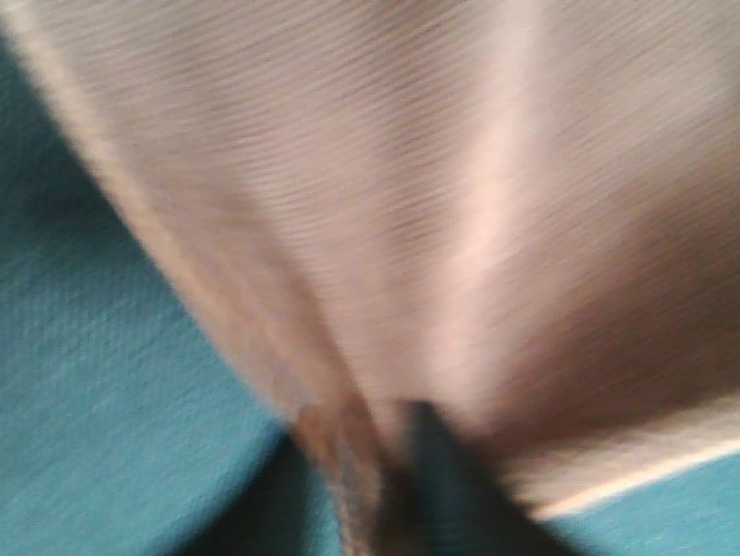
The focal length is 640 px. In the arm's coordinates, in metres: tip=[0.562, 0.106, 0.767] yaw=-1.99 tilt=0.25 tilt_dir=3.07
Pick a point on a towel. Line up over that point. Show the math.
Towel: pixel (378, 221)
Spot straight below the gripper: (355, 394)
Gap right in the picture ≈ 0.005 m
Gap up in the picture ≈ 0.038 m
Picture right, in the arm's axes = (cos(yaw), sin(yaw)) = (cos(-1.99), sin(-1.99)) = (-0.407, -0.913)
Picture up, in the arm's axes = (-sin(yaw), cos(yaw)) = (0.913, -0.407)
Move = gap right * picture right + gap up * picture up = 0.005 * (-0.407, -0.913) + 0.038 * (0.913, -0.407) = (0.033, -0.020) m
Goal = tip + move = (0.562, 0.106) + (0.033, -0.020) = (0.595, 0.086) m
Distance to move = sqrt(0.033^2 + (-0.020)^2) = 0.039 m
Already lined up (within 0.02 m)? 0.039 >= 0.02, so no
